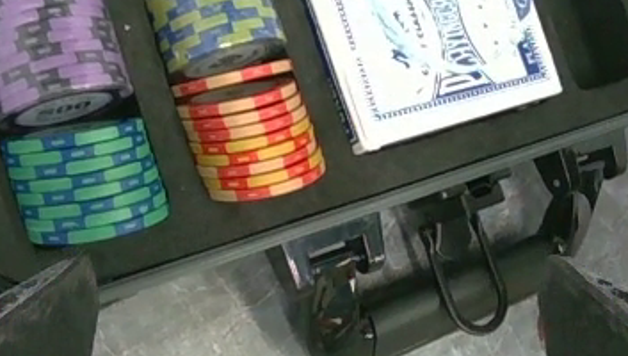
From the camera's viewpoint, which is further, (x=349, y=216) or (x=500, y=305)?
(x=500, y=305)

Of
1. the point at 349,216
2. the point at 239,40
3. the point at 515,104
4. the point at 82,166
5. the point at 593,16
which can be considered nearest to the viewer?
the point at 82,166

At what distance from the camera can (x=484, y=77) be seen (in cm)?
27.2

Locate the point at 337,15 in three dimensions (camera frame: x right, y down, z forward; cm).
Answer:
(0.8, -5.3, 25.1)

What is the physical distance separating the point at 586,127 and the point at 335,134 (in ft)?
0.354

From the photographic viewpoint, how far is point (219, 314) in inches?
10.94

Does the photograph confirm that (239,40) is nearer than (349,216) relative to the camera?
Yes

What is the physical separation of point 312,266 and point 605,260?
6.96 inches

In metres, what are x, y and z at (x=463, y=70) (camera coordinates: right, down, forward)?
(0.052, -0.037, 0.268)

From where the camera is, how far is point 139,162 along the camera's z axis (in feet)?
0.702

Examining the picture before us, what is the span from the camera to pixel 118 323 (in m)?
0.263

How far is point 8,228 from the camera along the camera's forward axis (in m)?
0.207

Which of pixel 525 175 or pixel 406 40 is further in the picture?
pixel 525 175

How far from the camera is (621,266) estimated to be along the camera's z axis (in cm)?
35.9

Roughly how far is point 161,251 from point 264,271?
0.235 ft

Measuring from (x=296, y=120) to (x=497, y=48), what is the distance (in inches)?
3.30

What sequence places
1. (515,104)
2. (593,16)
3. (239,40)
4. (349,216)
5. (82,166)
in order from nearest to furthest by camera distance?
(82,166), (239,40), (349,216), (515,104), (593,16)

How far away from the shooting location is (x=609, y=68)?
0.328 m

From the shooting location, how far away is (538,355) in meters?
0.330

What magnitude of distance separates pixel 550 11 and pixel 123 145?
0.204m

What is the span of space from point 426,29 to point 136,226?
0.118 m

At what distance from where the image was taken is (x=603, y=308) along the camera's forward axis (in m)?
0.115

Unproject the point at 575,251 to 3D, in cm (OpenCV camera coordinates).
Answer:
(11.6, 3.3, 34.0)
